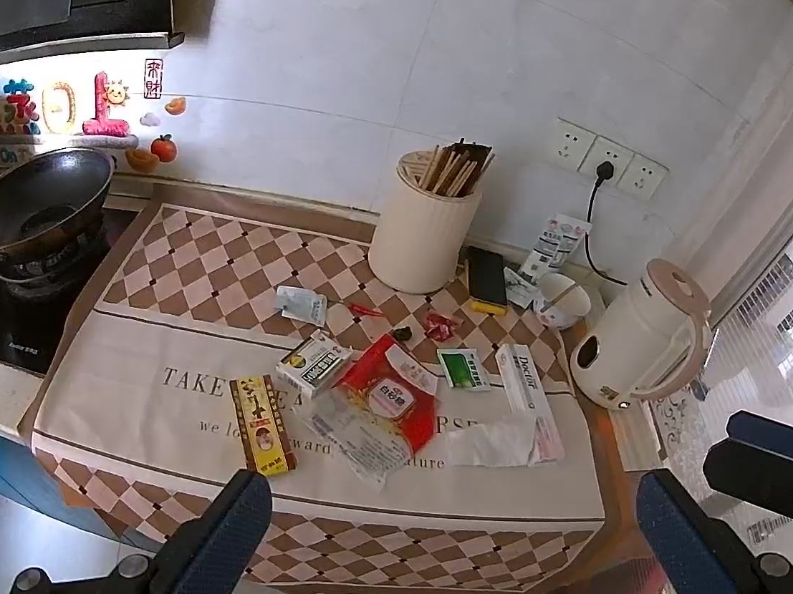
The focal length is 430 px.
Where the bowl seen at (563, 301) is the reference, is the checkered cloth seen at (178, 409) right or left of it in the photo? Answer: Left
Looking at the picture, would you say the kettle is left or right of the checkered cloth seen at (178, 409)? Answer: Right
With the white-green medicine box seen at (314, 366) as the goal, is the required motion of the crumpled tissue to the left or to the right in the image? Answer: Left
Down or up in the picture: which way must the bowl seen at (563, 301) go to end up at the checkered cloth seen at (178, 409)? Answer: Down
If someone slid the phone over to the crumpled tissue, would it travel up or down in the frame? Answer: Down
